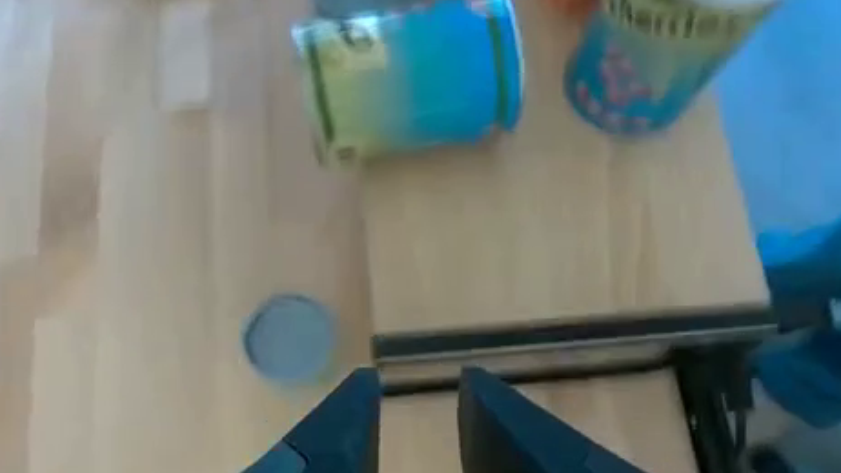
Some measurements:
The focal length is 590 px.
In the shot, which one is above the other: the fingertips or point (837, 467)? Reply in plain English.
In the shot, the fingertips are above point (837, 467).

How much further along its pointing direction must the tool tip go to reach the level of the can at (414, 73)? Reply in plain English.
I'd say 0.183 m.

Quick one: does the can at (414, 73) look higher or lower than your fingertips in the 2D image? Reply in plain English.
In the 2D image, the can at (414, 73) appears higher than the fingertips.

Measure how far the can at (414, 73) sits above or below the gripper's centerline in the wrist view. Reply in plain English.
Moving 0.056 m up aligns it.

